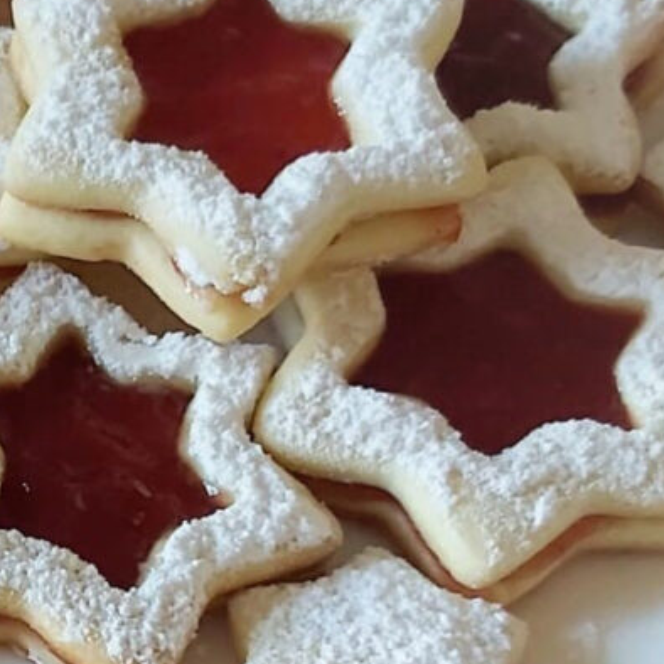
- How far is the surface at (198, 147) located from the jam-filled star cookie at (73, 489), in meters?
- The estimated distance from the jam-filled star cookie at (73, 489) to the surface at (198, 147) is 0.056m.
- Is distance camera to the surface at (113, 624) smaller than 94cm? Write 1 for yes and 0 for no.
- 1
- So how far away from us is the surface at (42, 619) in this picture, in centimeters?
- The surface at (42, 619) sits 41.7cm from the camera.
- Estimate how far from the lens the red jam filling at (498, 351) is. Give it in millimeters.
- The distance from the camera to the red jam filling at (498, 351) is 448mm.
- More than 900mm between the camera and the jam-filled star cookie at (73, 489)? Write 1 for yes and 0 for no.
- 0
